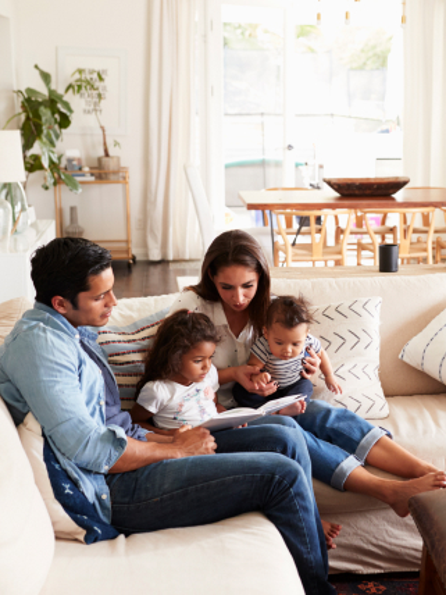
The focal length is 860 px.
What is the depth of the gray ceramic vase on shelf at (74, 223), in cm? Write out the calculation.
Endpoints: (73, 205), (73, 237)
Real span ~ 27.7 cm
Apparent span = 237 - 205 = 32 px
Distance from the camera = focal length * real span / apparent span = 860 * 27.7 / 32 = 744.4 cm
